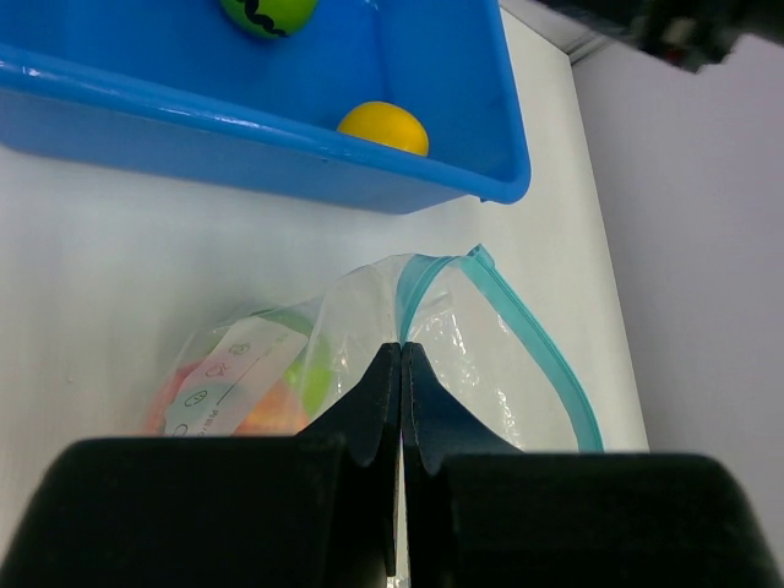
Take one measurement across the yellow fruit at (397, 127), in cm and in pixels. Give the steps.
Real size ~ 6.5 cm
Edges: (350, 113), (426, 136)
Size in the image = sqrt((426 - 350)**2 + (136 - 113)**2) = 79 px
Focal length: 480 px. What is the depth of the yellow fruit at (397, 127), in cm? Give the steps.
Depth = focal length * real size / size in the image = 480 * 6.5 / 79 = 39.5 cm
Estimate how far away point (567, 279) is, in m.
0.646
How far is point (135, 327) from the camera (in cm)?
29.7
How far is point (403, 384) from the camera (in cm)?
11.3
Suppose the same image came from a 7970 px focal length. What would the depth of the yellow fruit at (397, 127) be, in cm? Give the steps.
Depth = focal length * real size / size in the image = 7970 * 6.5 / 79 = 655.8 cm
